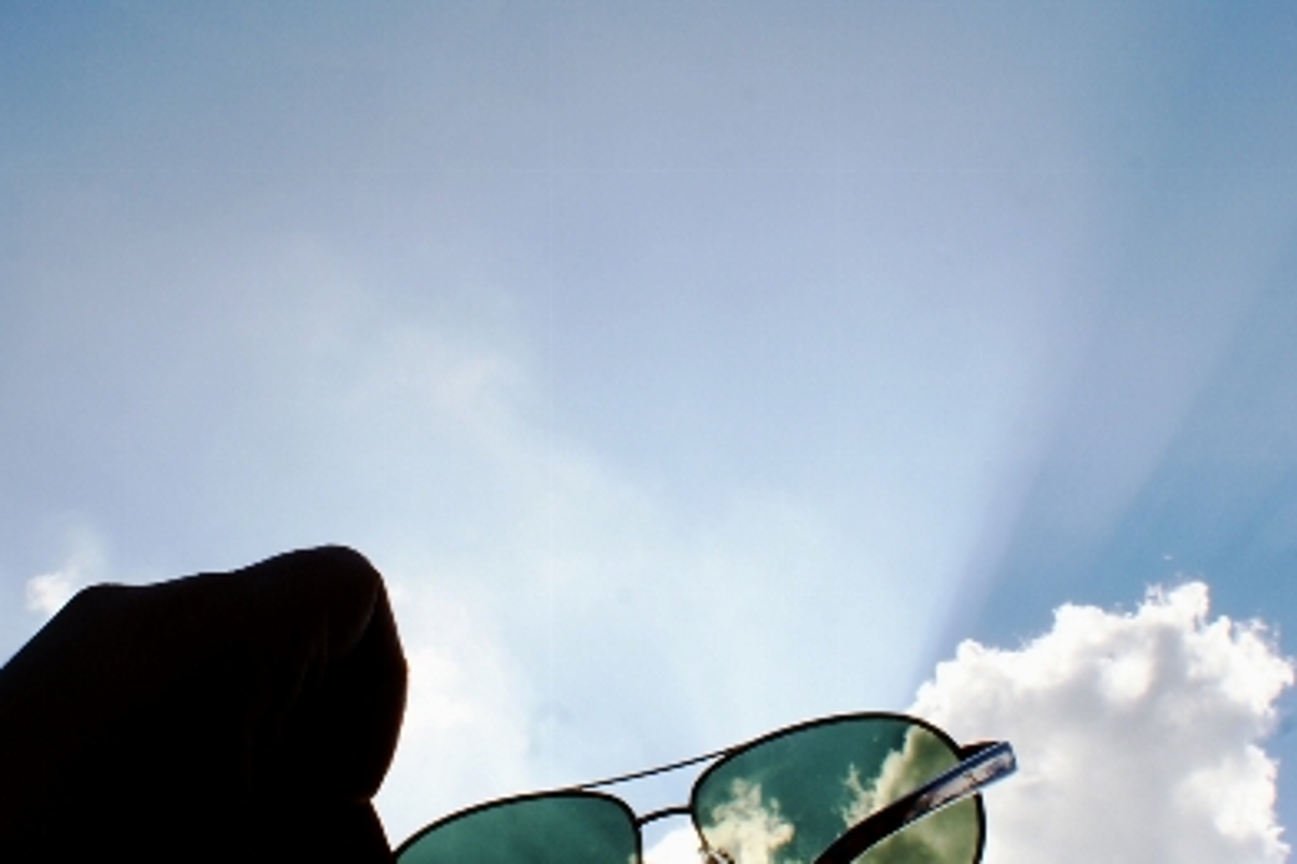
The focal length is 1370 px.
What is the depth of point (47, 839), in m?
0.163
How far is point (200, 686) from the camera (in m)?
0.181
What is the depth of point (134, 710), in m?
0.173
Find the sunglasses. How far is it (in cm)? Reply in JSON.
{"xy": [756, 832], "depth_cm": 34.0}
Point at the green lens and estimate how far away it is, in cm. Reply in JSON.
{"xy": [825, 806], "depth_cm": 32.6}
